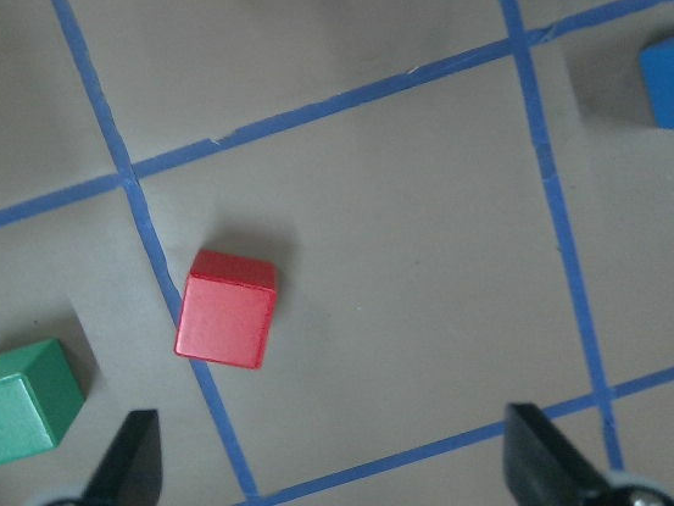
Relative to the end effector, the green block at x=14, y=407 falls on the left.
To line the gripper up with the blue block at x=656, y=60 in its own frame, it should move 19.8 centimeters right and 12.6 centimeters up.
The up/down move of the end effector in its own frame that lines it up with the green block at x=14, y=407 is 6.6 centimeters down.
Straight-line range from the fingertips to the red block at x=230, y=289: 15.1 centimeters.
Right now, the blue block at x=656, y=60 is 29.4 centimeters from the gripper tips.
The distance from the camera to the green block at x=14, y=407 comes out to 31.3 centimeters.
